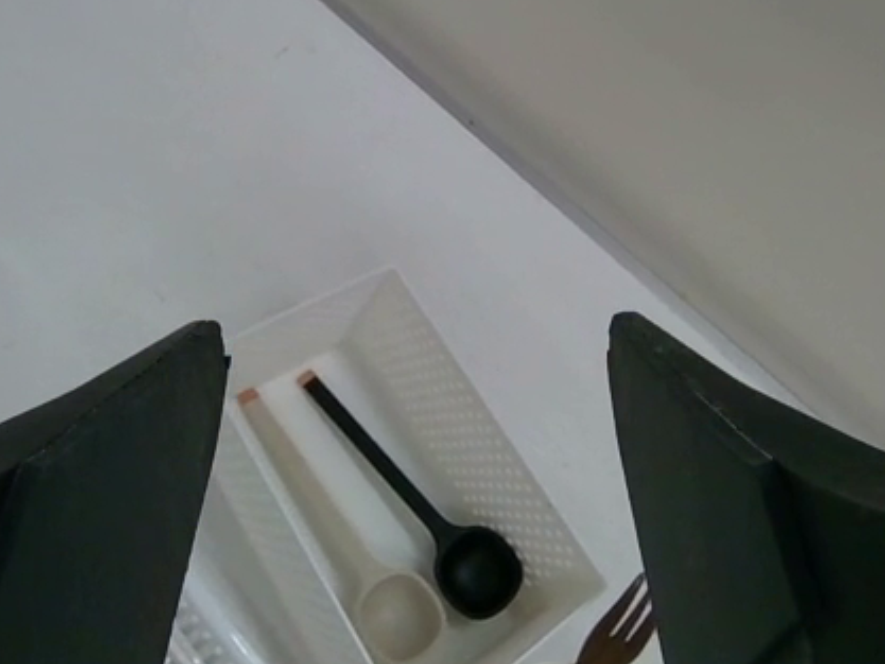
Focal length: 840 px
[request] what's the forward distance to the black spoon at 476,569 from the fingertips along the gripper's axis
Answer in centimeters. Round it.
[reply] 7 centimeters.
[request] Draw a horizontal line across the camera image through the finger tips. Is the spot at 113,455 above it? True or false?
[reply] False.
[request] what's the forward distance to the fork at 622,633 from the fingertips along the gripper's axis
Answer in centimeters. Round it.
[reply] 2 centimeters.
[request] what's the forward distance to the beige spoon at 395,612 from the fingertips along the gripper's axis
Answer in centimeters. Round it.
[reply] 5 centimeters.
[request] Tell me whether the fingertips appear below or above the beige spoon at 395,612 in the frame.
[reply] Above.
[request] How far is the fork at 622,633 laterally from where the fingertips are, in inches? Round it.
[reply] Right: 3 inches.
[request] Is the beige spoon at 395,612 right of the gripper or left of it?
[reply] Left.
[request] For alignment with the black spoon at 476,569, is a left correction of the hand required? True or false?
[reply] False.
